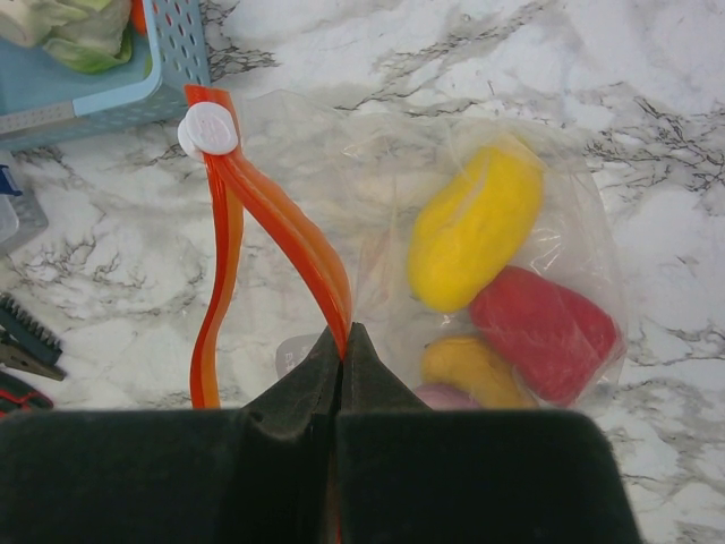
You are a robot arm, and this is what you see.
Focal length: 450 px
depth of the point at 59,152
377 mm

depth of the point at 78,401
397 mm

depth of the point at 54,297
391 mm

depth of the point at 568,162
308 mm

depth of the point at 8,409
390 mm

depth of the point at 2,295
400 mm

